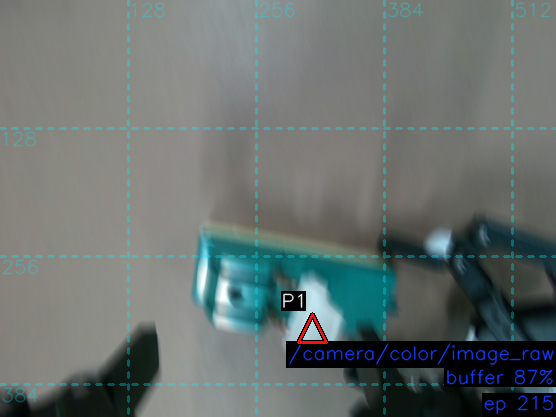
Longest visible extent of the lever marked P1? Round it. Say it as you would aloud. four centimetres
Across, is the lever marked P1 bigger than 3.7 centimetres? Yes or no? no
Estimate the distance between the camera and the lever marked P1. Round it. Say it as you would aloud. sixteen centimetres
